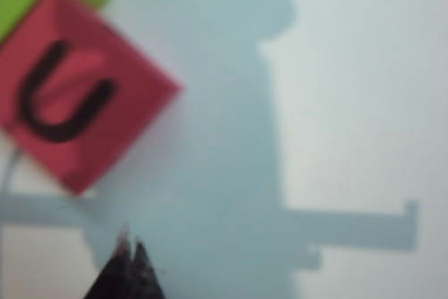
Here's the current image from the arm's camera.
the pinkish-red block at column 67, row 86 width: 2.1 inches.
